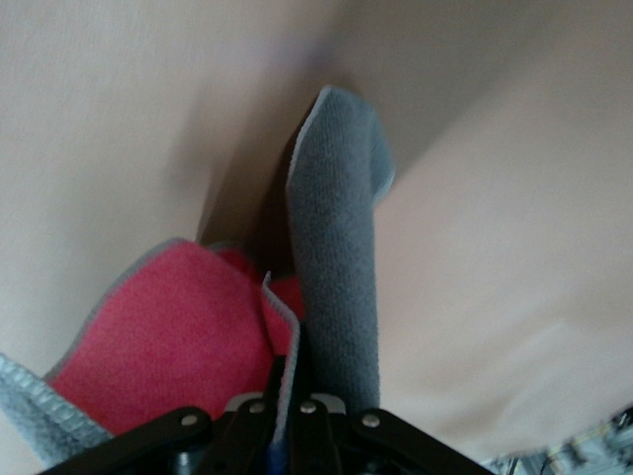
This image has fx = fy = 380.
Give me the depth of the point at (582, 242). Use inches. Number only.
12.0
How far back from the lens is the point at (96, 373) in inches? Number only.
5.9
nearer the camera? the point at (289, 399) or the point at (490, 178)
point at (289, 399)
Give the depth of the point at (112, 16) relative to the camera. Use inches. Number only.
6.5
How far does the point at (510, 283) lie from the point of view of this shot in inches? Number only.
12.8
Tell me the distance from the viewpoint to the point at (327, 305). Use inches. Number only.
6.1
